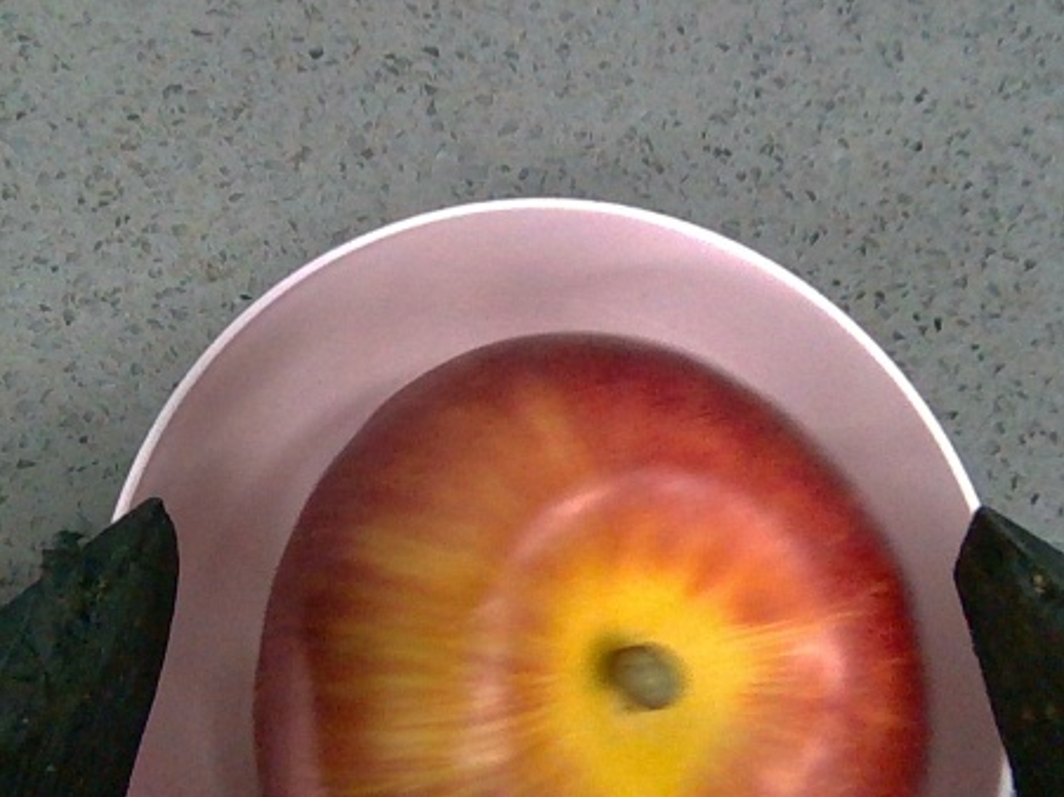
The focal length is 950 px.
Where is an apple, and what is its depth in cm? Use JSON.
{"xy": [593, 654], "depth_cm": 8.9}
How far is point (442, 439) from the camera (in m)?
0.10
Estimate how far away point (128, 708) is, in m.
0.09
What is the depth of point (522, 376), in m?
0.10
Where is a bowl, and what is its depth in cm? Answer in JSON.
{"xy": [451, 281], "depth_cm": 14.5}
